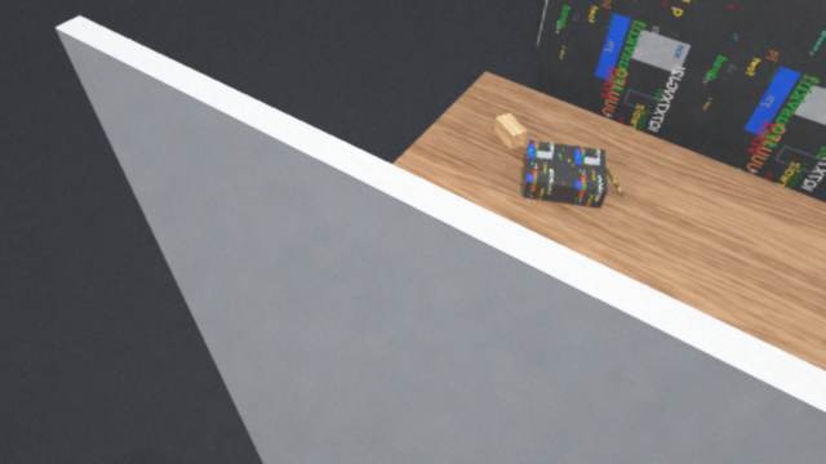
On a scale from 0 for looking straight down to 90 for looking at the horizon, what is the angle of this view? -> approximately 40°
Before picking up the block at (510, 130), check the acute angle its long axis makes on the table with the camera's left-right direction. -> approximately 64°
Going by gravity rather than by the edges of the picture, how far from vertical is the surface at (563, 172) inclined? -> approximately 90°
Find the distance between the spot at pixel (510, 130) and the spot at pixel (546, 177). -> approximately 12.7 cm
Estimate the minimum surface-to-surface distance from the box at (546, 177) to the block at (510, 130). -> approximately 2.8 cm
